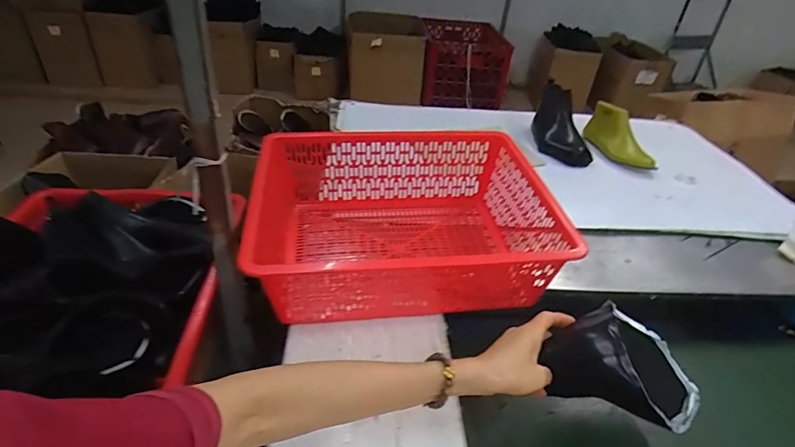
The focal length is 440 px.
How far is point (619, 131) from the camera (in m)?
1.13
